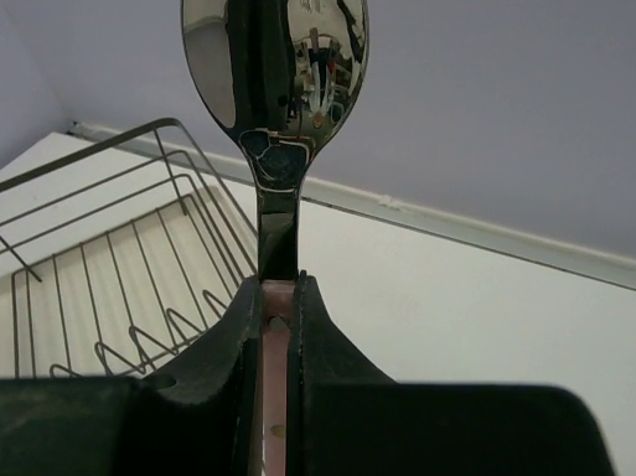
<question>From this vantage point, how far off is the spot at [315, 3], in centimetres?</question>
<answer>about 10.8 cm</answer>
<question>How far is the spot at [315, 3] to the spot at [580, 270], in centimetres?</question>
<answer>about 45.5 cm</answer>
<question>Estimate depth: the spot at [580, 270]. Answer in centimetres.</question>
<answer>about 47.7 cm</answer>
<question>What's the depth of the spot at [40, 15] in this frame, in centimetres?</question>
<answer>about 68.2 cm</answer>
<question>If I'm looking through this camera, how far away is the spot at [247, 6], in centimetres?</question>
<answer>about 10.6 cm</answer>
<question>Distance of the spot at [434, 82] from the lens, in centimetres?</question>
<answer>about 44.7 cm</answer>
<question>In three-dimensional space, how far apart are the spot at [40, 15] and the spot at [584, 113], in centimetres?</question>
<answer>about 71.6 cm</answer>
